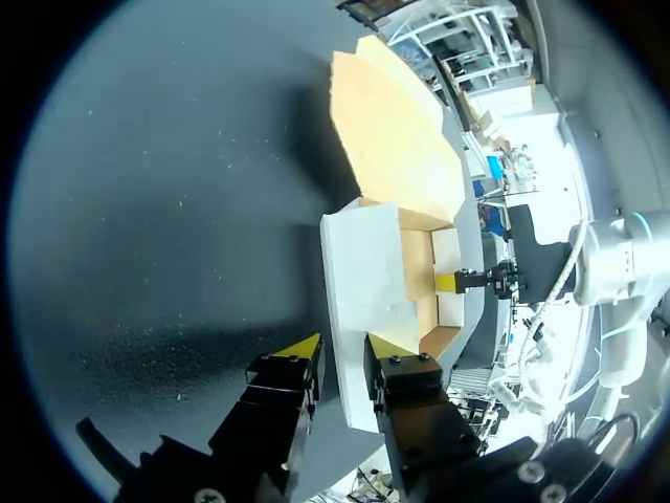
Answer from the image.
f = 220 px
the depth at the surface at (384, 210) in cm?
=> About 11.5 cm from the camera.
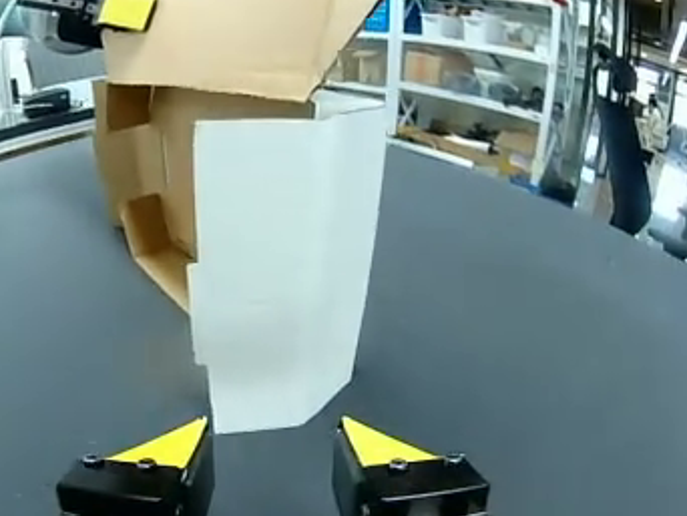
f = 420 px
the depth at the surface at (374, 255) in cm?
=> About 33.6 cm from the camera.
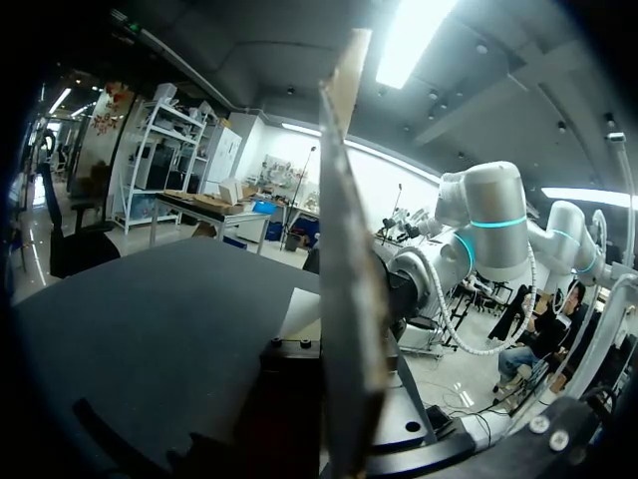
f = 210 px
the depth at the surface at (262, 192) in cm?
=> About 446.1 cm from the camera.
